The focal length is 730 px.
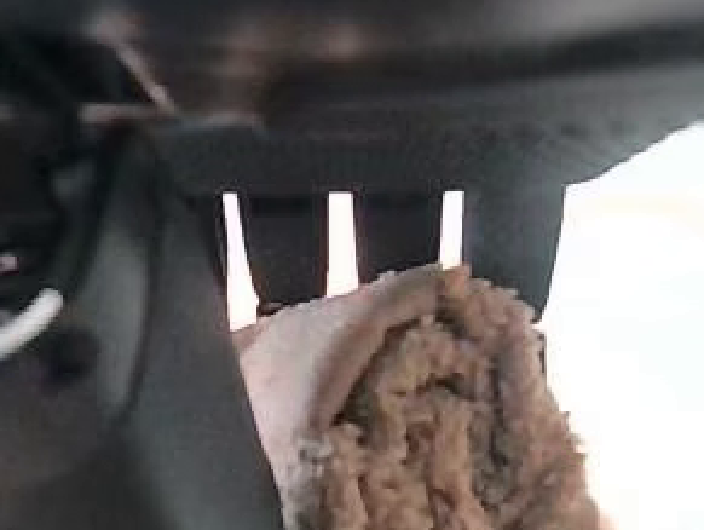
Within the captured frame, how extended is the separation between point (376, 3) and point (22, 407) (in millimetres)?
39

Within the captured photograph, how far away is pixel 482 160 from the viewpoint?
0.232 ft

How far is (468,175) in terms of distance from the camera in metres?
0.073

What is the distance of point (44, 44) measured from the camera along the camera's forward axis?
0.185 ft

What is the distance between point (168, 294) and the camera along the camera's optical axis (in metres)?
0.064

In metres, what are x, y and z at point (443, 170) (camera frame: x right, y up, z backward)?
(0.009, 0.009, -0.073)

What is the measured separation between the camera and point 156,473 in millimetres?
61

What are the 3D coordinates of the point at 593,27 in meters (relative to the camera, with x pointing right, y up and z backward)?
(0.017, 0.016, -0.055)

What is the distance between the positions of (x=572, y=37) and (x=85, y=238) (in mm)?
39

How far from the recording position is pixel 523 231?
108 mm

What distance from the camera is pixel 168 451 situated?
6.2cm

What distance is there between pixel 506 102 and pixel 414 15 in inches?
0.46

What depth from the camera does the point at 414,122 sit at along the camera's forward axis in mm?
63

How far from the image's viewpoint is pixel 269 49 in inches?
2.19

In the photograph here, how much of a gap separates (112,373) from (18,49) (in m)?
0.025

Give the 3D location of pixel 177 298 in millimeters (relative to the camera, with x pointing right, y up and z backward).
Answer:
(-16, -3, -65)
